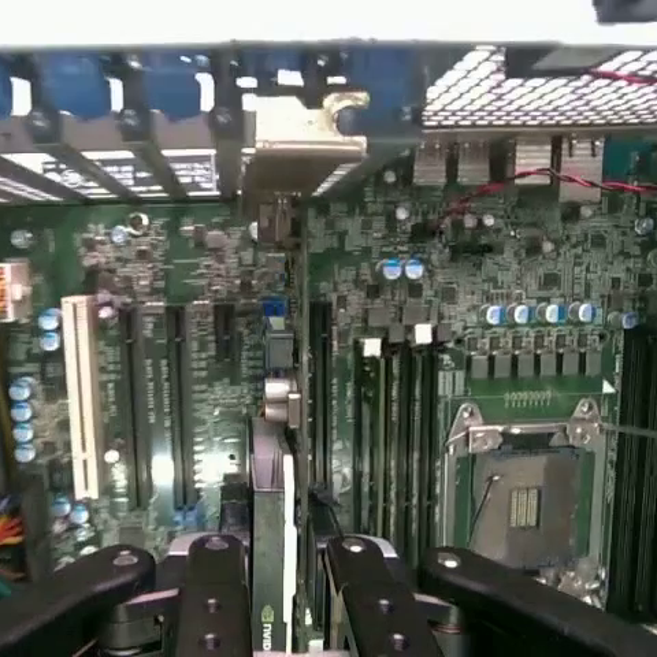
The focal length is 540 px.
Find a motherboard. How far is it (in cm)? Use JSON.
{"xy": [445, 322], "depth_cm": 23.8}
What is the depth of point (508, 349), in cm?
24.0
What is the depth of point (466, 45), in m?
0.082
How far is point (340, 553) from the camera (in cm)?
10.4
